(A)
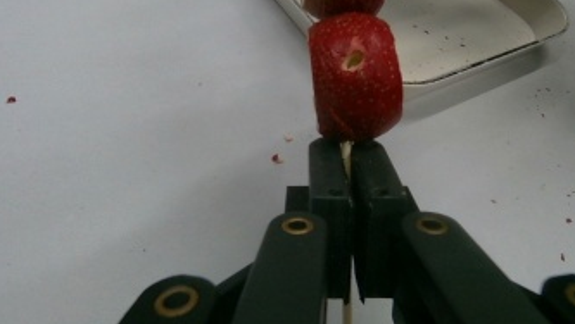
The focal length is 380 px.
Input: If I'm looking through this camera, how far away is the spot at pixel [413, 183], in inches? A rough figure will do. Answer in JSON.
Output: {"estimate_in": 6}
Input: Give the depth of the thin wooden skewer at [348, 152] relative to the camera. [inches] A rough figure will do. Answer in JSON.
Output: {"estimate_in": 4}
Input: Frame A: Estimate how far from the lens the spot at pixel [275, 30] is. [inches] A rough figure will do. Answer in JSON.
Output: {"estimate_in": 7}
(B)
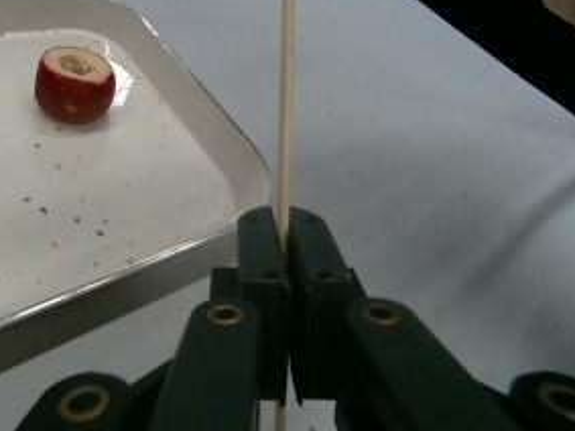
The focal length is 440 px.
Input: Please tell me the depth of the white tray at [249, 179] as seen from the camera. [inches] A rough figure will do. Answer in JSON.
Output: {"estimate_in": 7}
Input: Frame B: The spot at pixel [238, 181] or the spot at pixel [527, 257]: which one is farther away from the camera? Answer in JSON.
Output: {"estimate": "spot at pixel [527, 257]"}
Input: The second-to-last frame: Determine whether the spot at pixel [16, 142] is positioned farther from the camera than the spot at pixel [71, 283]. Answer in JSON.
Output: {"estimate": true}
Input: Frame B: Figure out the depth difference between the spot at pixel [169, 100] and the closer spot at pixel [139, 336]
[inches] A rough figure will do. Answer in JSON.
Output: {"estimate_in": 3}
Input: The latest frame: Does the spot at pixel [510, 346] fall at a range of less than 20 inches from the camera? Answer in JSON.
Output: {"estimate": true}
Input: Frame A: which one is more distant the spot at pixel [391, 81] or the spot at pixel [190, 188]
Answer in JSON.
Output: {"estimate": "spot at pixel [190, 188]"}
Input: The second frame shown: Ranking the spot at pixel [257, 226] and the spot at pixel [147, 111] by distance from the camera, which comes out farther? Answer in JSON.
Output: {"estimate": "spot at pixel [147, 111]"}
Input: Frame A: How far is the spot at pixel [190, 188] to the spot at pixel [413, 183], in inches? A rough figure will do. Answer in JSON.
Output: {"estimate_in": 3}
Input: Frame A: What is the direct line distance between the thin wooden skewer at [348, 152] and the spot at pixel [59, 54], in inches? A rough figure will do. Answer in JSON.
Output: {"estimate_in": 5}
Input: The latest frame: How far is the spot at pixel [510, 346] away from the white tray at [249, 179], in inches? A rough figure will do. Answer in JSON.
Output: {"estimate_in": 5}
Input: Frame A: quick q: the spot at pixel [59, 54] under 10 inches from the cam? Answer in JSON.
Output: {"estimate": true}
